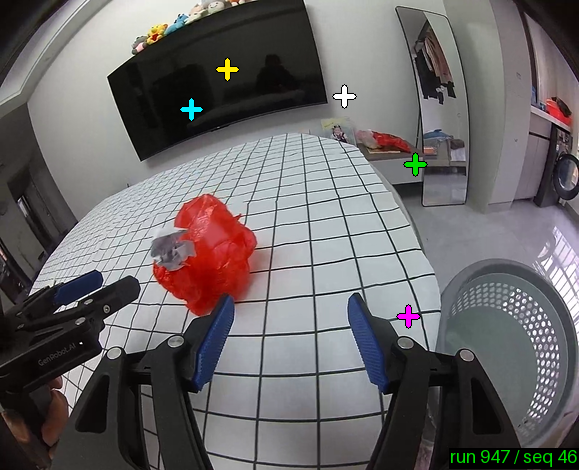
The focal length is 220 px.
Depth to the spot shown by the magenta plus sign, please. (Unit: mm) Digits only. 168
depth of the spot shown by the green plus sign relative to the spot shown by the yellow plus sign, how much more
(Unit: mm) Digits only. 211
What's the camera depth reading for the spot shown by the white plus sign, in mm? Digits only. 1137
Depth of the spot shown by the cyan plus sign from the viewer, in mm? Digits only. 1132
